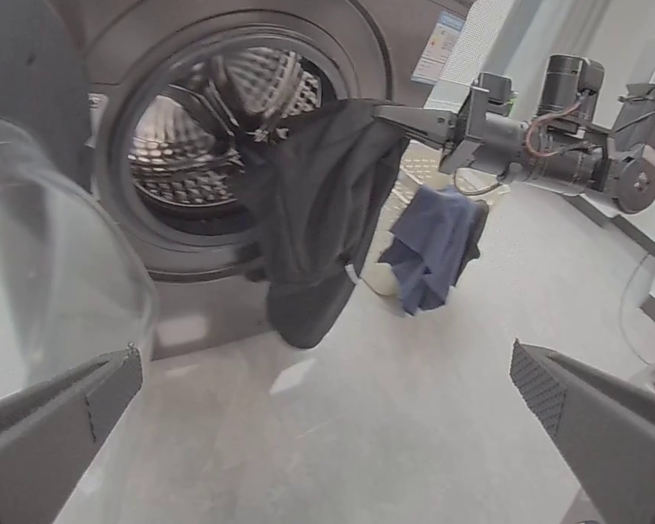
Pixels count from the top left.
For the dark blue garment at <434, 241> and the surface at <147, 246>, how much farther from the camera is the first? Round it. 38 cm
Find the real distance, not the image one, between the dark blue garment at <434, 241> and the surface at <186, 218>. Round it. 54 cm
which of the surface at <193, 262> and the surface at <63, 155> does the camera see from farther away the surface at <193, 262>
